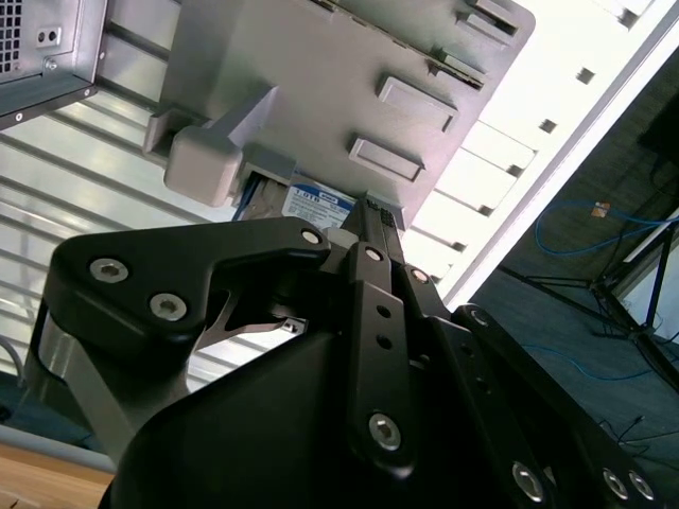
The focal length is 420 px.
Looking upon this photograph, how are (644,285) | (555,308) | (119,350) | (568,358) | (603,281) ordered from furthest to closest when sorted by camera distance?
(568,358) > (555,308) > (603,281) > (644,285) > (119,350)

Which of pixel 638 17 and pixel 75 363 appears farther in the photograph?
pixel 638 17

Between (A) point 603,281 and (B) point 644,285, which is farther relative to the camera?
(A) point 603,281

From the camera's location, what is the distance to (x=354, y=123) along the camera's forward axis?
1.016 ft

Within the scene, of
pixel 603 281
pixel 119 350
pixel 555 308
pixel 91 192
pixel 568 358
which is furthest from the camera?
pixel 568 358

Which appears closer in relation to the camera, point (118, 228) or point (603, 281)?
point (118, 228)

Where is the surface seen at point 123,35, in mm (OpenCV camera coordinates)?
(-151, -152, 291)

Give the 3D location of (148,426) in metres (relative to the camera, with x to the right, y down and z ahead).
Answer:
(-0.026, 0.024, 0.058)

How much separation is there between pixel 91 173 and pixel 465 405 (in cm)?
36.5

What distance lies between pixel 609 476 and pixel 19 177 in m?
0.43

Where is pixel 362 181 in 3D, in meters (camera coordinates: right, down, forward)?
(0.019, -0.056, 0.334)

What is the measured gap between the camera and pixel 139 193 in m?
0.35

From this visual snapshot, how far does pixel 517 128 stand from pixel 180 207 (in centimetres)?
28.0

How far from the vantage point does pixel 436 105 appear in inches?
11.59

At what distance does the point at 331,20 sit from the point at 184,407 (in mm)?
278

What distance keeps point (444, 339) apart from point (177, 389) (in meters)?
0.06

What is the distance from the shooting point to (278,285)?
0.11 m

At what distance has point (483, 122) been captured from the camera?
1.029ft

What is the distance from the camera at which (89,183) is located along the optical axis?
0.35 meters

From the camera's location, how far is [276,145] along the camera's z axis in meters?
0.32

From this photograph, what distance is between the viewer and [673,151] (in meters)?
1.12

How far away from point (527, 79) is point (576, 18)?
0.146 ft

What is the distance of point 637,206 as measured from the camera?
1204 millimetres
